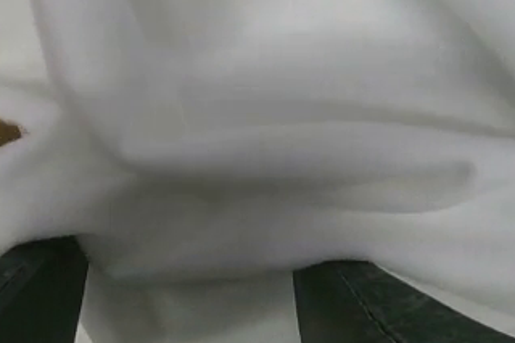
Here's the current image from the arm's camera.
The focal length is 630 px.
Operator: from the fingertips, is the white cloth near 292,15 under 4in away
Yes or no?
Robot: yes
